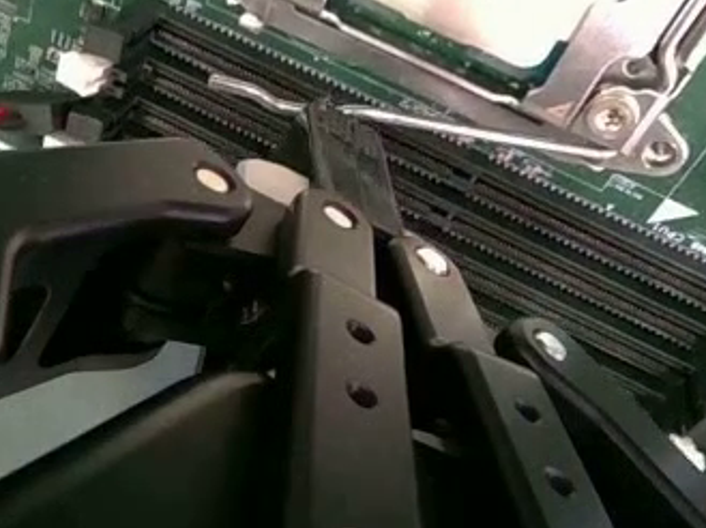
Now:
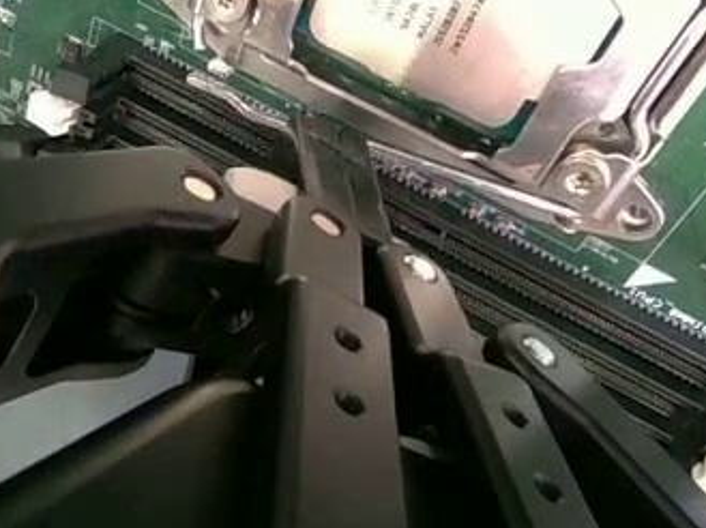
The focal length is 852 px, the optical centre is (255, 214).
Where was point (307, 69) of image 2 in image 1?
[340, 20]
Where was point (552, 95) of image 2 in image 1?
[583, 35]
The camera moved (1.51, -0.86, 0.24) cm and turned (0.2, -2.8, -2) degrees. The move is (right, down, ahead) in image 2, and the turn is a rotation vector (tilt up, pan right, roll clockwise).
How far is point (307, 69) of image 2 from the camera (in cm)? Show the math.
Match in image 1: (340, 20)
Lens distortion: small
Corrected for the turn = (340, 20) rotated by (-0.2, 2.8, 2) degrees = (389, 26)
Shift in x = 389 − 307 = 82 px
Pixels from centre = 389 − 255 = 134 px
Depth = (focal length × move right − pixels from centre × move ahead) / shift = (852 × 1.51 − 134 × 0.24) / 82 = (1286.52 − 32.16) / 82 = 1254.36 / 82 = 15.3 cm
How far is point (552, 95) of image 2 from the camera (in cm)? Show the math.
Match in image 1: (583, 35)
Lens distortion: small
Corrected for the turn = (583, 35) rotated by (-0.2, 2.8, 2) degrees = (638, 47)
Shift in x = 638 − 552 = 86 px
Pixels from centre = 638 − 255 = 383 px
Depth = (focal length × move right − pixels from centre × move ahead) / shift = (852 × 1.51 − 383 × 0.24) / 86 = (1286.52 − 91.92) / 86 = 1194.6 / 86 = 13.9 cm
